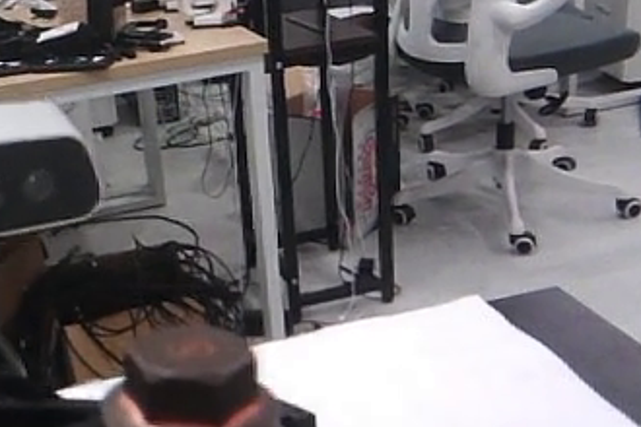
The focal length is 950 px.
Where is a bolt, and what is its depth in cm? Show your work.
Position in the image: (191, 373)
Endpoints: (127, 376), (255, 376)
Size in pixels = 255 - 127 = 128 px
Actual size ≈ 1.5 cm
Distance = focal length * actual size / size in pixels = 950 * 1.5 / 128 = 11.1 cm
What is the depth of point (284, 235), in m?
2.20
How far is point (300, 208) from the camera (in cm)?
249.9
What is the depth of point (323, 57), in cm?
206.8
